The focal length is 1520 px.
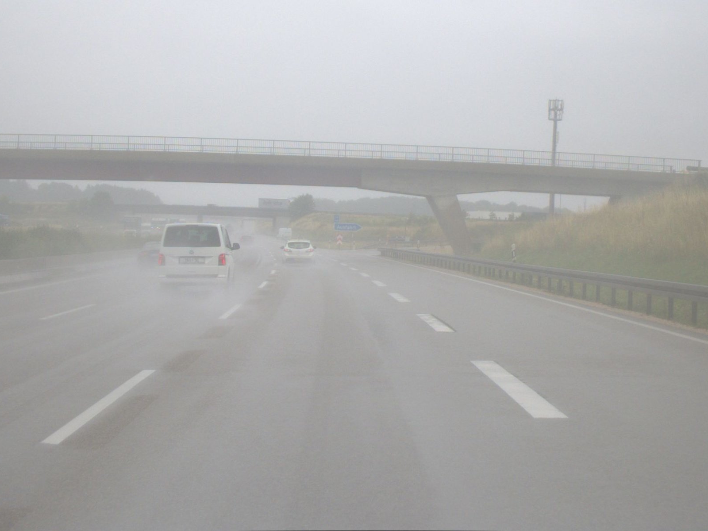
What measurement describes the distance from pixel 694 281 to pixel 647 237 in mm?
13145

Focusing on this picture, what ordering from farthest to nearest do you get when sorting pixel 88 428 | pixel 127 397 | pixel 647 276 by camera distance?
1. pixel 647 276
2. pixel 127 397
3. pixel 88 428

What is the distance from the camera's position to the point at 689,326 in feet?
88.3

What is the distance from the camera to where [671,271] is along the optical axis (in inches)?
1906

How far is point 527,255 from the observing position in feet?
171

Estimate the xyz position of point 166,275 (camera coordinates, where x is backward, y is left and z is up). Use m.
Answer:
(-38.70, 4.80, -0.26)

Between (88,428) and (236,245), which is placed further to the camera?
(236,245)

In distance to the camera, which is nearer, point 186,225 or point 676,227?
point 186,225

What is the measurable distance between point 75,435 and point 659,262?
4176cm

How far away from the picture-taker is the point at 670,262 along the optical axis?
50.6 m

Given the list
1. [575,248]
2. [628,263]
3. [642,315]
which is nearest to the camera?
[642,315]

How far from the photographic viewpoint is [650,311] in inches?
1336

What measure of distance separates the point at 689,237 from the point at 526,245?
555 centimetres

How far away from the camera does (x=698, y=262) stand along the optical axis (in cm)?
4638

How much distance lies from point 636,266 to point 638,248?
3377 millimetres

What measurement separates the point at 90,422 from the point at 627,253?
47.7 metres

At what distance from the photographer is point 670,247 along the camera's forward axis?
5183 centimetres

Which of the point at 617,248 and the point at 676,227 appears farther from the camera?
the point at 617,248

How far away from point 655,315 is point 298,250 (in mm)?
50045

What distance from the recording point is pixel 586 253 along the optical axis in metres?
65.9

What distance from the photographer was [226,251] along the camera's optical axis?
38857 millimetres

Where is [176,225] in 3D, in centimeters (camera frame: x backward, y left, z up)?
(-3902, 457, 101)

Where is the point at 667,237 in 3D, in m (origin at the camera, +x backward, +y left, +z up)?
(-54.45, -11.27, 0.99)
